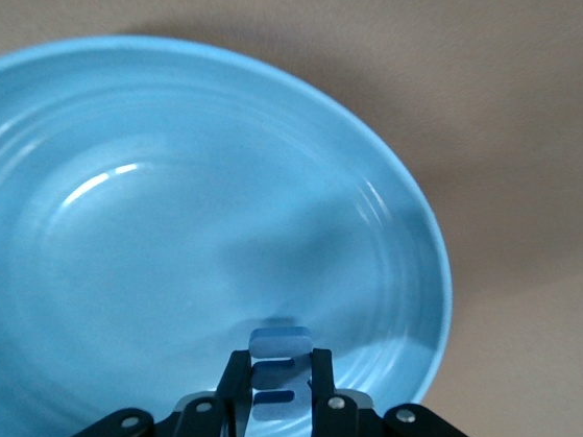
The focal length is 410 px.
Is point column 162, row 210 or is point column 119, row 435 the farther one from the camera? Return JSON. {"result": "point column 162, row 210"}
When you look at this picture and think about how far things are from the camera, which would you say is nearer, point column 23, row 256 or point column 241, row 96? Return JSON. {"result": "point column 241, row 96"}
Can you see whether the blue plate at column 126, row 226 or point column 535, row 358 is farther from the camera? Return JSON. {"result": "point column 535, row 358"}
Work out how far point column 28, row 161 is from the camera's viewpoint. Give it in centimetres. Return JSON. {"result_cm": 13.5}
